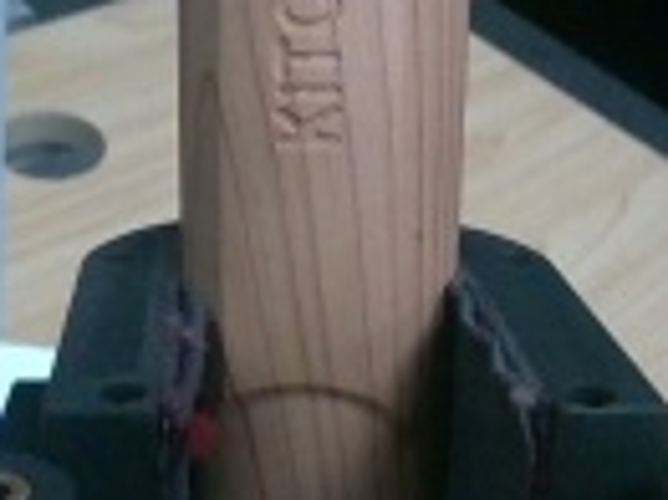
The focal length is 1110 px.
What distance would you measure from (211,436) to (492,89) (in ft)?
1.642

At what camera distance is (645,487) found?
0.079 m

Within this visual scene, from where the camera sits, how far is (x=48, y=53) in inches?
20.74

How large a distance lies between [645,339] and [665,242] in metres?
0.067

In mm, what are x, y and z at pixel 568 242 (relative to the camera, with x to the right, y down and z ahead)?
(100, -3, 496)

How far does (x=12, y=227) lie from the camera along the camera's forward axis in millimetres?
434

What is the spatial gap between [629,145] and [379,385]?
49.2cm

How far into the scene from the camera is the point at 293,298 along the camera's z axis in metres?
0.091

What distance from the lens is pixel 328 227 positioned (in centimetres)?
9.1

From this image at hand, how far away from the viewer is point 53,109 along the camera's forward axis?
0.495m

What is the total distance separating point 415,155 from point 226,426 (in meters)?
0.027

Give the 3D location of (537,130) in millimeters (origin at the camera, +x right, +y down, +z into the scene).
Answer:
(97, -58, 557)

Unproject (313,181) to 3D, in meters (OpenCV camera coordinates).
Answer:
(-0.002, -0.006, 0.091)

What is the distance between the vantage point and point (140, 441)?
2.93 inches

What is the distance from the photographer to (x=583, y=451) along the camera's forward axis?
0.254 feet

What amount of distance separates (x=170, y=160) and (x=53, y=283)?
9.3cm

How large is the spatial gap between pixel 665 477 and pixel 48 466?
0.042 metres

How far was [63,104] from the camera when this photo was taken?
0.498 m

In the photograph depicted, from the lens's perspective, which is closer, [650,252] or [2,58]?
[2,58]
